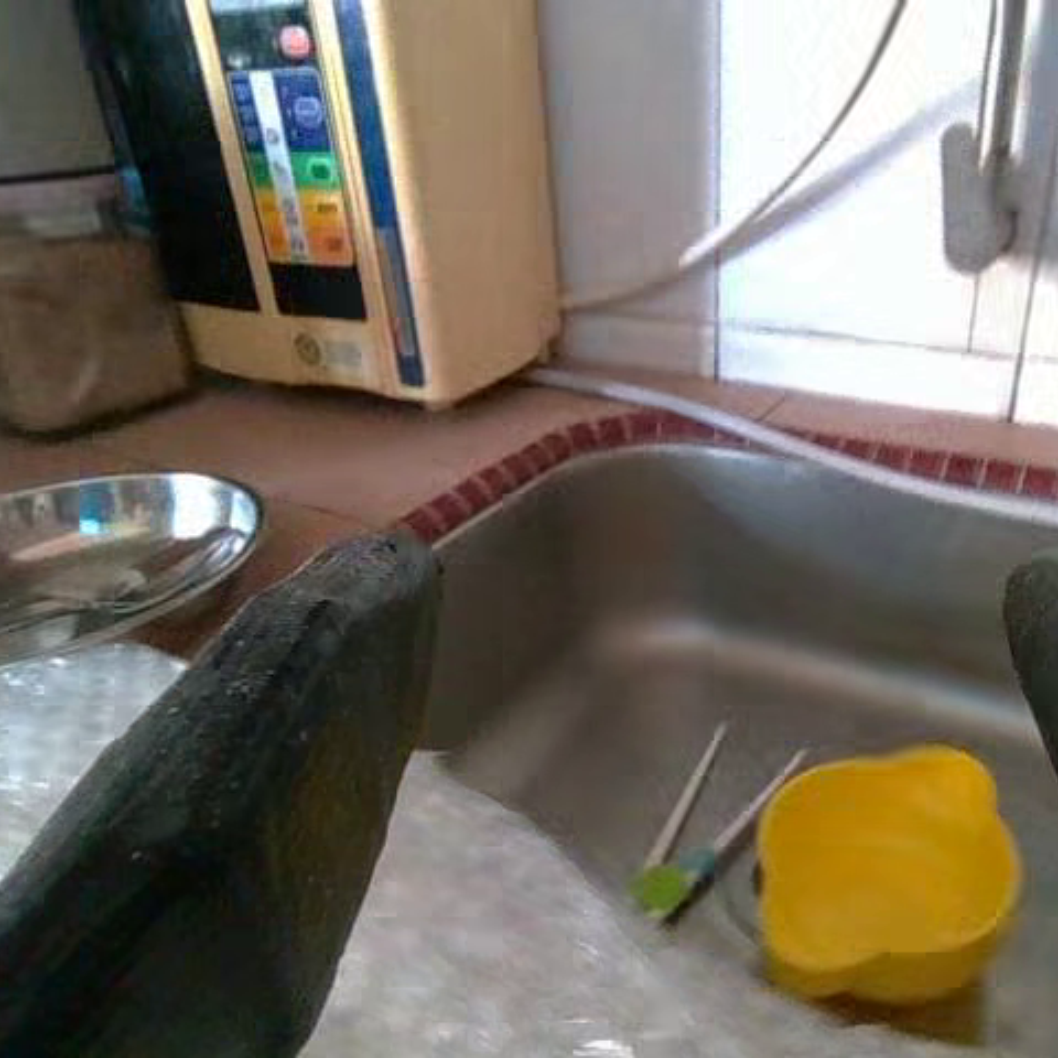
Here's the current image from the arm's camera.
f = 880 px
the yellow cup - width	11.1 centimeters
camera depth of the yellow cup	40.8 centimeters
